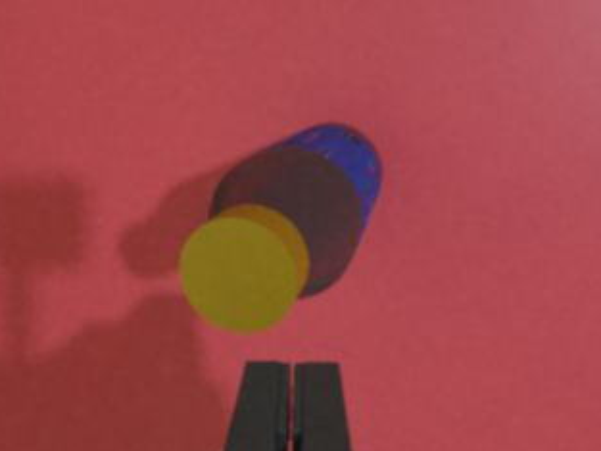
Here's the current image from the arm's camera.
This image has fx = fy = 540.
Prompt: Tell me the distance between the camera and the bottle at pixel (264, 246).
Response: About 0.127 m.

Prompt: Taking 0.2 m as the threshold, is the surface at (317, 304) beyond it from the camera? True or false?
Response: True.

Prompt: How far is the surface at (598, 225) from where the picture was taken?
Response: I'd say 0.236 m.

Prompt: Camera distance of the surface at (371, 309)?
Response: Close to 0.272 m.

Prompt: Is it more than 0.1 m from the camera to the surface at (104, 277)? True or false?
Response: True.

